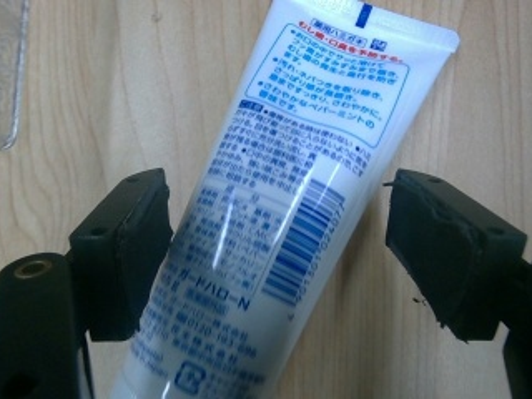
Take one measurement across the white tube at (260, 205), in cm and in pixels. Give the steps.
Actual span ≈ 4.5 cm
Edge pixels: (200, 180), (346, 242)
Span in pixels = √((346 − 200)² + (242 − 180)²) = 159 px
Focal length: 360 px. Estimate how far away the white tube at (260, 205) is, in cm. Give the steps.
Depth = focal length × actual span / span in pixels = 360 × 4.5 / 159 = 10.2 cm
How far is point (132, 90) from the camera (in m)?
0.134
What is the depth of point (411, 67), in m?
0.113
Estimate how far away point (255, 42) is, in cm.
13.0
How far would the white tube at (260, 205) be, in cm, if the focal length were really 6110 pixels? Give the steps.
Depth = focal length × actual span / span in pixels = 6110 × 4.5 / 159 = 172.9 cm
